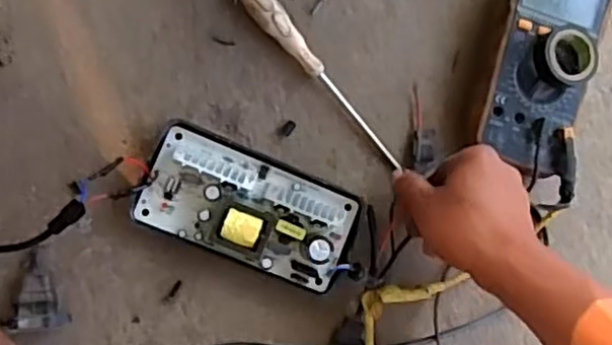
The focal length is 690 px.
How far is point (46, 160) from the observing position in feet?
1.76

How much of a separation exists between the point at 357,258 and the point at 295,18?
0.664ft

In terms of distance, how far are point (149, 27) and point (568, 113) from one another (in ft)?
1.14

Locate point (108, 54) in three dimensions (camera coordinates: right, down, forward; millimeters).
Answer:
(-155, -93, 549)

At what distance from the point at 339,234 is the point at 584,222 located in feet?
0.74

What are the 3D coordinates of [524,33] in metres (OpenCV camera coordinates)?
(0.178, -0.113, 0.556)

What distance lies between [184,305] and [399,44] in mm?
278

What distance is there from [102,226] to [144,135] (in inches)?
3.06

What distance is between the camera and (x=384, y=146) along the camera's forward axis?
0.57 metres

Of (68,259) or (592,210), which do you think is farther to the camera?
(592,210)

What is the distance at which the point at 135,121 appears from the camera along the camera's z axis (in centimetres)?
55.0

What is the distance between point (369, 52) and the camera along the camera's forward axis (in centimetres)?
57.7

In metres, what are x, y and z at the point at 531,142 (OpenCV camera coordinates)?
(0.184, -0.024, 0.556)

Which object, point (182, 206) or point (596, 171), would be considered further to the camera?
point (596, 171)

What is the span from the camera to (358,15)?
57.9cm

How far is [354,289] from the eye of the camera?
556 millimetres

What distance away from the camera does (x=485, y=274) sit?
0.45 metres

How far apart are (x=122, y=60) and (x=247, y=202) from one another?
0.15m

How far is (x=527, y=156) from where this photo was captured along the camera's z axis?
0.56 metres

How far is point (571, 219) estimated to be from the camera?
60.2 centimetres

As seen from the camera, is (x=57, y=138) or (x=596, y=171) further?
(x=596, y=171)
